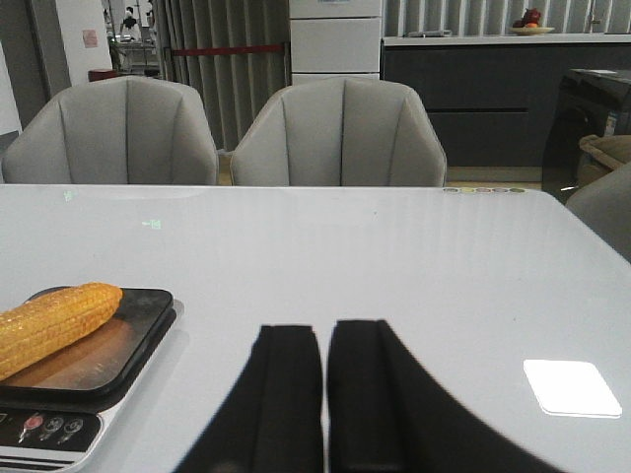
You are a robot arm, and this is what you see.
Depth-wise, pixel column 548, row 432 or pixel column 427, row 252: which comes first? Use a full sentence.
Between pixel column 548, row 432 and pixel column 427, row 252, the one more in the foreground is pixel column 548, row 432.
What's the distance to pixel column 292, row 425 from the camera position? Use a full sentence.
From where the picture was taken, pixel column 292, row 425 is about 7.6 cm away.
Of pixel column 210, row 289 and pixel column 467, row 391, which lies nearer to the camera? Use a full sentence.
Pixel column 210, row 289 and pixel column 467, row 391 differ in depth, and the closer of them is pixel column 467, row 391.
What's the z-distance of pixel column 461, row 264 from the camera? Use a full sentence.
The camera sees pixel column 461, row 264 at a depth of 59.0 cm.
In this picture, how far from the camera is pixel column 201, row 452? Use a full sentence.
The camera sees pixel column 201, row 452 at a depth of 7.0 cm.
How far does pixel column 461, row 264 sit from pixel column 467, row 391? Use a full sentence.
The direct distance between pixel column 467, row 391 and pixel column 461, row 264 works out to 22.8 cm.
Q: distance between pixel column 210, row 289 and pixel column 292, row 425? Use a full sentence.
In the real scene, pixel column 210, row 289 and pixel column 292, row 425 are separated by 48.7 cm, point to point.
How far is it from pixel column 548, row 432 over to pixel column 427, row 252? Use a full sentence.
In the real scene, pixel column 548, row 432 and pixel column 427, row 252 are separated by 29.9 cm, point to point.
